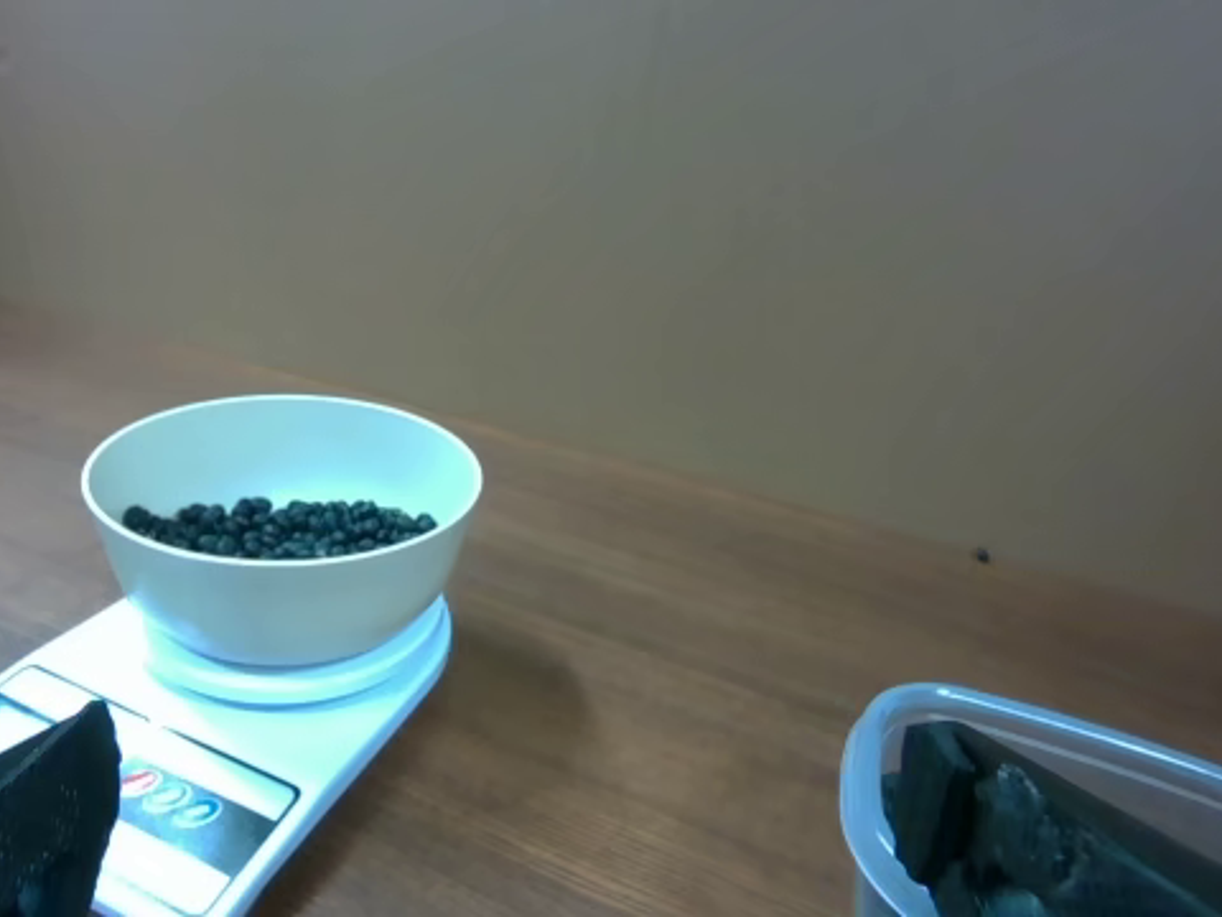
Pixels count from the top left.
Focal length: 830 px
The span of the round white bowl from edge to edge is 5.3 in.
